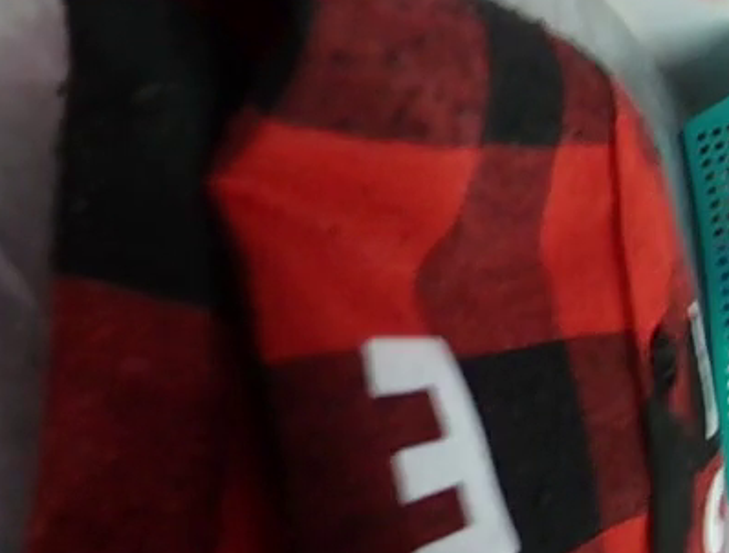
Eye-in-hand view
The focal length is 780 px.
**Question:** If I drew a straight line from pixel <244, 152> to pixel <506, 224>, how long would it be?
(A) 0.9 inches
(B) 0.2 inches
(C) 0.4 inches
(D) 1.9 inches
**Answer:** D

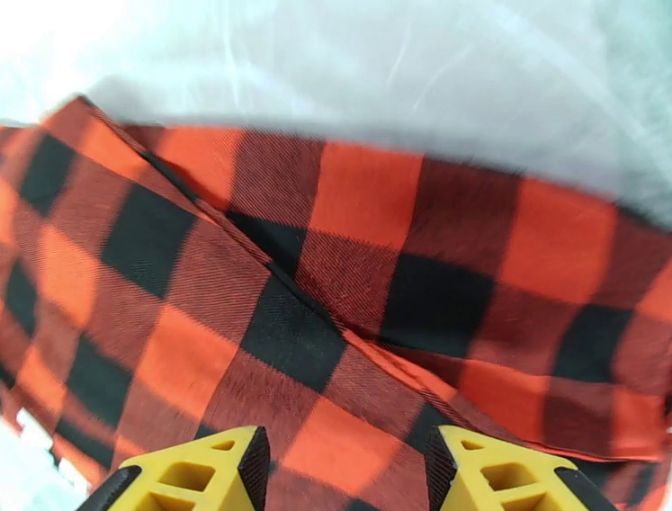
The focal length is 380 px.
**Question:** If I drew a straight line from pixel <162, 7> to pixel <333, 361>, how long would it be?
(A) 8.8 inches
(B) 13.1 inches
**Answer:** A

